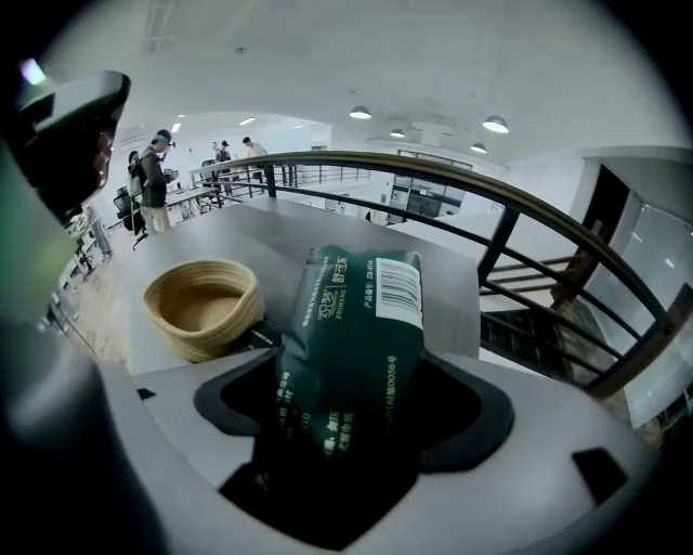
### Work out how far the woven tan basket located at column 204, row 306 is from the point at column 356, row 213. Answer in m. A rough figure will do. Leave out the unit. Write N/A for anything that's not in the picture.
9.3

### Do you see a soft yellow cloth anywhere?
No

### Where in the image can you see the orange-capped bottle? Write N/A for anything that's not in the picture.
N/A

### From where the camera sits, does the point at column 373, row 191 lie nearer than the point at column 317, row 145?
No

